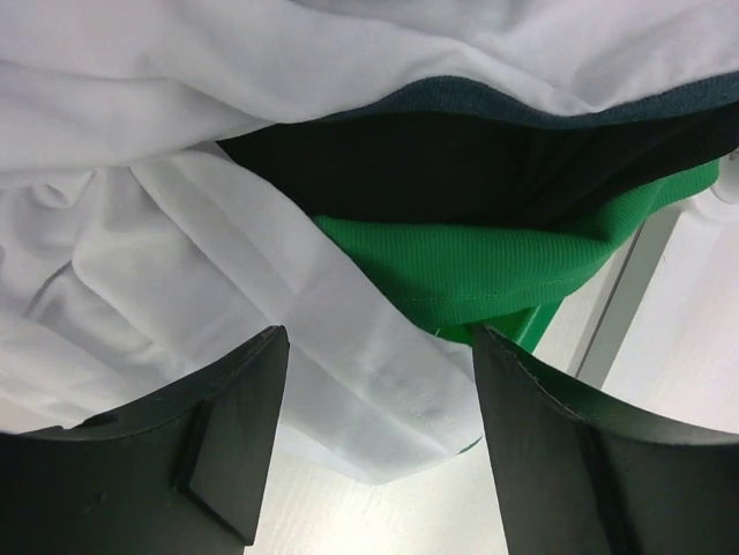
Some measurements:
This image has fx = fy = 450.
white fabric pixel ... (231, 266)
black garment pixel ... (462, 162)
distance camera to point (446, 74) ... 12.3 centimetres
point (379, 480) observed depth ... 17.1 centimetres
